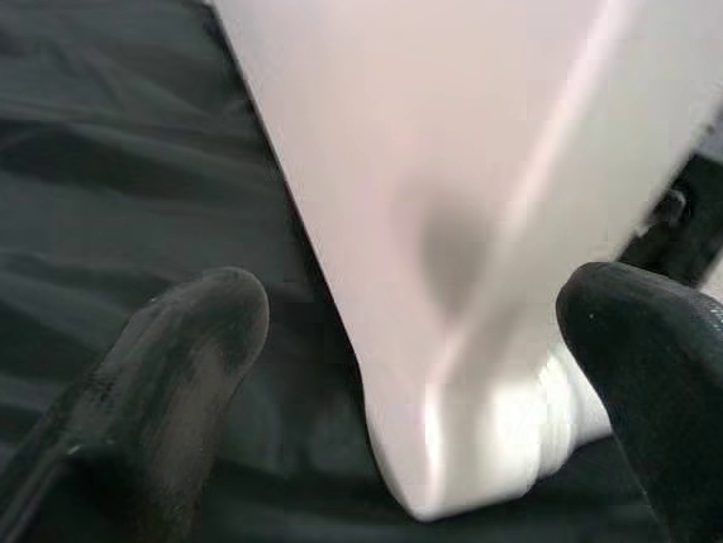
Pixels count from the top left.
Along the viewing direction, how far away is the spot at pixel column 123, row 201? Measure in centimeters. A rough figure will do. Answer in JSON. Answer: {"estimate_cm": 28}
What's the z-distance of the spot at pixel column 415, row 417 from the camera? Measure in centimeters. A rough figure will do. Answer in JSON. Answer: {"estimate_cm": 16}
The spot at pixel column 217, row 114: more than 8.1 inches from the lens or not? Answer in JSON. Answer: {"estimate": true}
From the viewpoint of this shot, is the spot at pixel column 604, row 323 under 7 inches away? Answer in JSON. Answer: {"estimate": true}
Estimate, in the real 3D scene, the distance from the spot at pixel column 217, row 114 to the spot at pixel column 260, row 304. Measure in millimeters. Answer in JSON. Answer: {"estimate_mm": 288}
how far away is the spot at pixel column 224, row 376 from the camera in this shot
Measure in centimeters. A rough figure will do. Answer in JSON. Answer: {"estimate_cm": 8}
